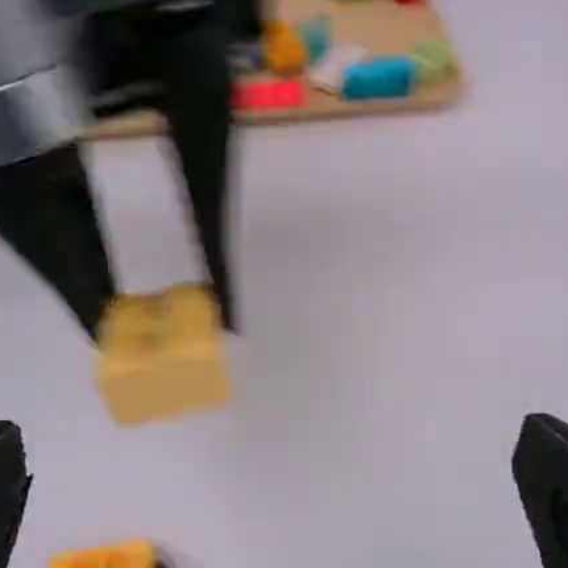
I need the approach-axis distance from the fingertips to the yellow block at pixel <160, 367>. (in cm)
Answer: around 3.7 cm
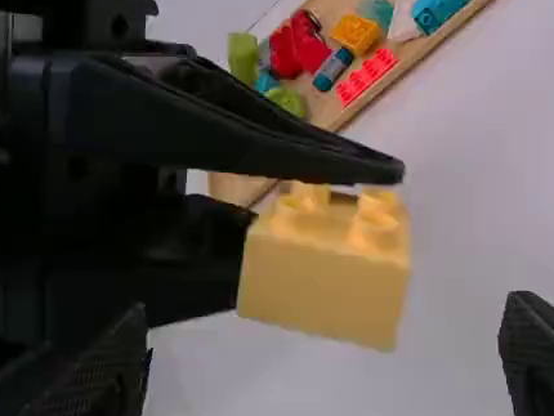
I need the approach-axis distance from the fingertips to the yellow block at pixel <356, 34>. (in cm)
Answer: around 41.9 cm
